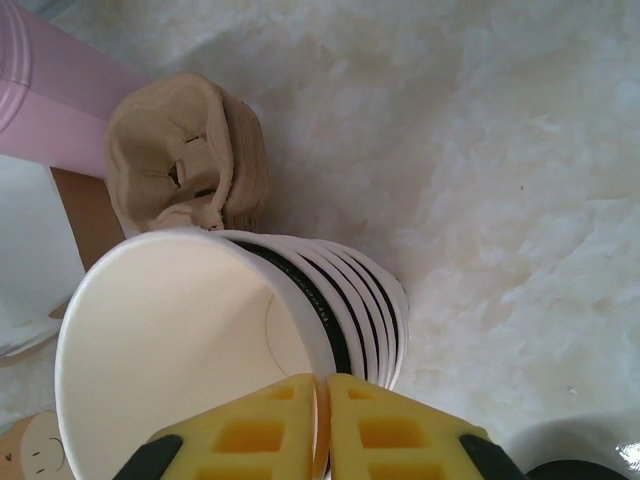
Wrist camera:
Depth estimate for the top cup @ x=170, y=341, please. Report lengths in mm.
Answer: I'd estimate 147 millimetres.
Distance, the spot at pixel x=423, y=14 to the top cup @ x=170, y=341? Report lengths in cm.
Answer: Best guess: 29.2 centimetres.
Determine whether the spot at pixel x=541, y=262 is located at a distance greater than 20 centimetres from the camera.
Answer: yes
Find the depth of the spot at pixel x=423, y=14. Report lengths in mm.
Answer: 297 millimetres.
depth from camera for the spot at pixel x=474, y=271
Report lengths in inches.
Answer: It's roughly 10.9 inches from the lens.
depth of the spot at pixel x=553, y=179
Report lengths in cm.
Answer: I'd say 26.3 centimetres.
